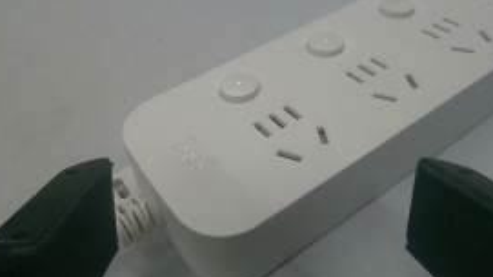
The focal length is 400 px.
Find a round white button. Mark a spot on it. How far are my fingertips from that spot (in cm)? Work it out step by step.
Where the fingertips would meet: at (249, 177), depth ≈ 11.2 cm
Round white button: at (241, 86), depth ≈ 14.1 cm
Forward = object depth - fingertip depth = 14.1 - 11.2 = 2.9 cm
Right of the fingertips ≈ -0.1 cm
Down from the fingertips ≈ -3.1 cm
Total distance = √(forward² + right² + down²) = √(2.9² + (-0.1)² + (-3.1)²) = 4.2 cm
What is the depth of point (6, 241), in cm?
6.3
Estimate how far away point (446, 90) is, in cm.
13.2
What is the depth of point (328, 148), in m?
0.120
